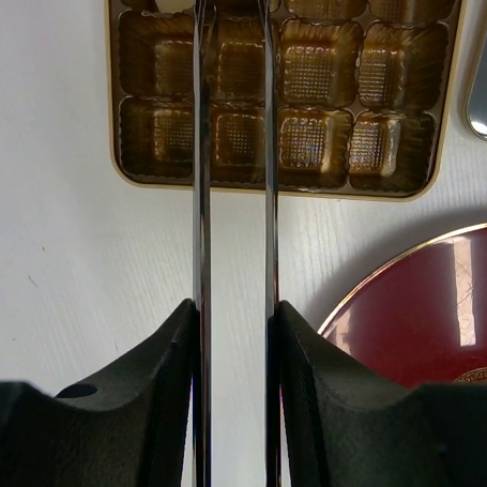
How far does the camera sit from the glossy plate @ <483, 304>? Use centimetres. Leave out the unit. -> 29.7
What side-to-side motion aligns the claw with the glossy plate @ <483, 304>? Use centimetres. Leave out the unit. Positive means left. -> -17.4
